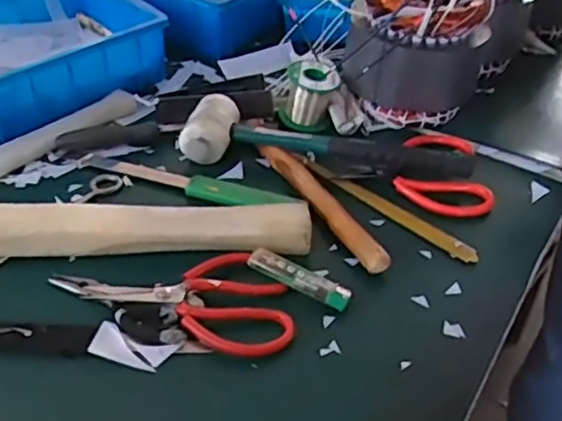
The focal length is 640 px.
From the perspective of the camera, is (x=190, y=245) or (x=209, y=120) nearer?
(x=190, y=245)

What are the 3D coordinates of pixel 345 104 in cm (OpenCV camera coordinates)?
(7.1, -11.6, 69.7)

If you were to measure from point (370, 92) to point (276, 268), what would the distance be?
0.26 m

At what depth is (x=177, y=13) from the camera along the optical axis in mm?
776

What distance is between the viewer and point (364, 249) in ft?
1.75

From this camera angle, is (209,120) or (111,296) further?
(209,120)

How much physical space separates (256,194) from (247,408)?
0.717 feet

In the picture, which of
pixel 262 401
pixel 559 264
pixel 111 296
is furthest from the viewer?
pixel 559 264

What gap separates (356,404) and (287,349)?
0.07 metres

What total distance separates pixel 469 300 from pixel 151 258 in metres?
0.27

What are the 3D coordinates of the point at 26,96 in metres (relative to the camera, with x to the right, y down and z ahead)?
(-0.258, -0.115, 0.643)

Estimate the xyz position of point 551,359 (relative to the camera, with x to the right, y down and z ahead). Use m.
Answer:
(0.353, 0.195, 0.835)

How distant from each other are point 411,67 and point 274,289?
29.5cm

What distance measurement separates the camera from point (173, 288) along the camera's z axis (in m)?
0.49

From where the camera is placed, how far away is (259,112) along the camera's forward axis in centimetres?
68.7

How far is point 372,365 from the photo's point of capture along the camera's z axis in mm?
465

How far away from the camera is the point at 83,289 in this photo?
49.8 cm

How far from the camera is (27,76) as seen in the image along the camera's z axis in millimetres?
630

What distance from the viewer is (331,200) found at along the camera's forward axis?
579 millimetres

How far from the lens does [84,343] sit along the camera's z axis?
1.498ft

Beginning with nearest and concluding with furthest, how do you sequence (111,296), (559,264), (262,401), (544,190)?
1. (262,401)
2. (111,296)
3. (544,190)
4. (559,264)

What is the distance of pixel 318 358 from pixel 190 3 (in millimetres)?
480

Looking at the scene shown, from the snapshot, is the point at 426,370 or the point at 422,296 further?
the point at 422,296
